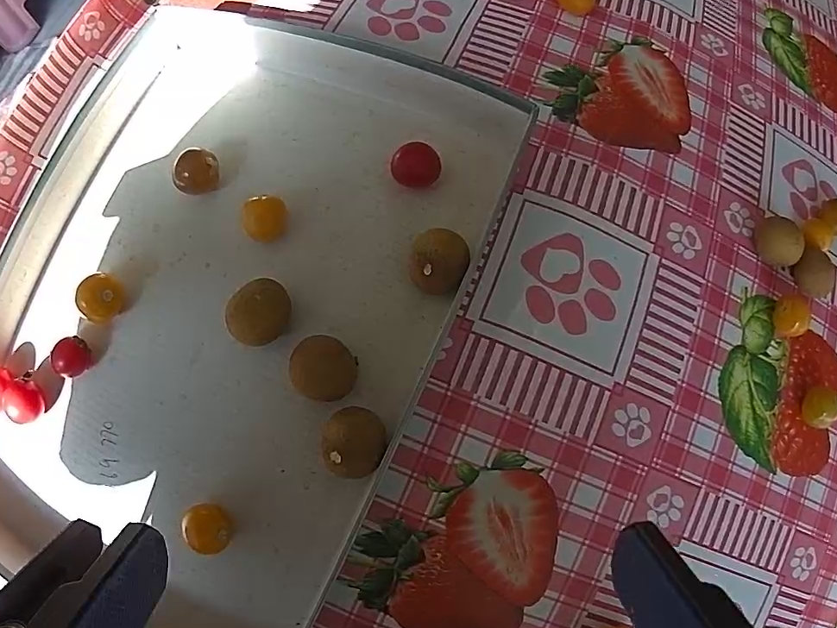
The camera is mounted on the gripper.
Sorting by position in the frame with the highest in the image listed first, which of the red tomato near (417, 163) or the brown-green round fruit near (259, 311) comes first? Return JSON.
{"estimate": "the red tomato"}
Moving your eyes upward from the bottom of the picture, which do you hit first: the red tomato near (417, 163) or the brown-green round fruit near (259, 311)? Return JSON.
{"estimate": "the brown-green round fruit"}
Suppose the camera were aimed squarely at the red tomato near (417, 163). Which way, right or left, should it pan to center the brown-green round fruit near (259, 311)? Return JSON.
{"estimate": "left"}
If something is placed just left of the brown-green round fruit near (259, 311) in the picture, is it on the side of the brown-green round fruit near (259, 311) that faces the red tomato near (417, 163)? Return JSON.
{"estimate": "no"}
